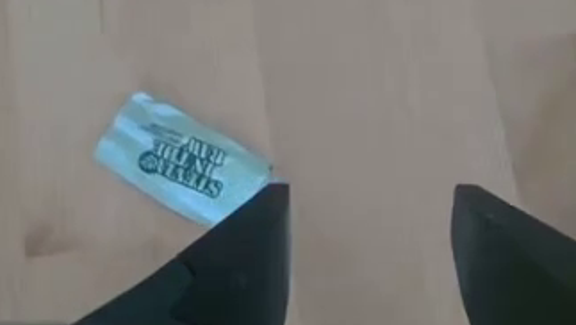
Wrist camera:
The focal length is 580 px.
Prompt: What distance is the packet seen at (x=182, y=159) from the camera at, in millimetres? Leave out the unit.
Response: 222

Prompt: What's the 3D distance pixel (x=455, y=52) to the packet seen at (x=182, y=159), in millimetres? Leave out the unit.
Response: 120

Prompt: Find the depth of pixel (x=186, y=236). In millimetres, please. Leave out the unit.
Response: 219

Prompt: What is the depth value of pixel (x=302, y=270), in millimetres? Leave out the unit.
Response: 221

